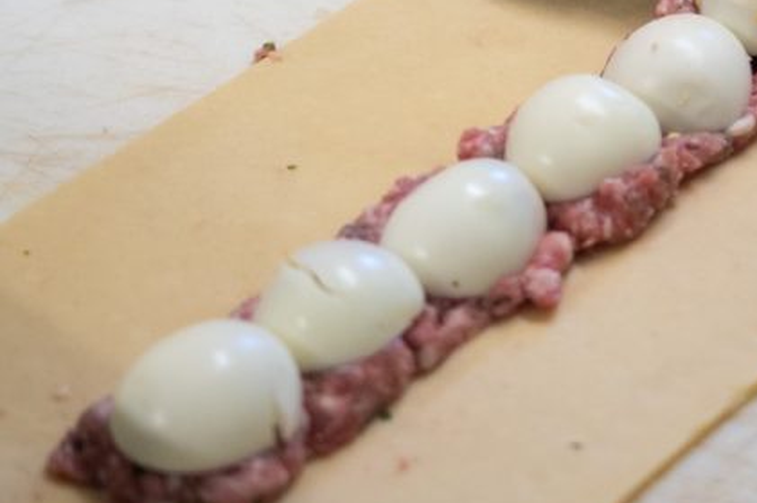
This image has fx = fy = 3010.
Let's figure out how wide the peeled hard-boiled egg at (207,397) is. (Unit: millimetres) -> Just about 43 millimetres.
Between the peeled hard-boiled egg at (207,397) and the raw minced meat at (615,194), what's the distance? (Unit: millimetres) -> Roughly 155 millimetres.
